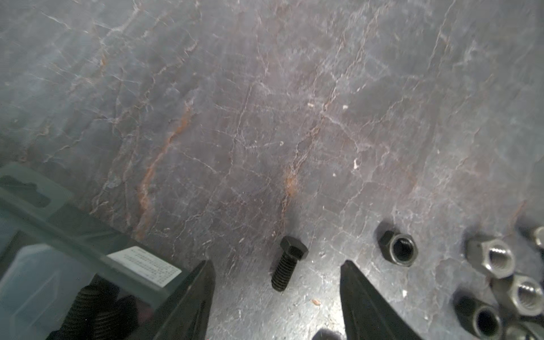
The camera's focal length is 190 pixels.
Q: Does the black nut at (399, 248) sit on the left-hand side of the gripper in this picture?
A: No
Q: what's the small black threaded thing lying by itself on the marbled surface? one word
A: bolt
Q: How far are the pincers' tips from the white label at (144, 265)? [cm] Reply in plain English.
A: 7.6 cm, roughly.
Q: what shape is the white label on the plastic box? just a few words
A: a long rectangle
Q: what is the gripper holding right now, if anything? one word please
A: nothing
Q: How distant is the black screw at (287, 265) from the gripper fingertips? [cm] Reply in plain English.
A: About 3.8 cm.
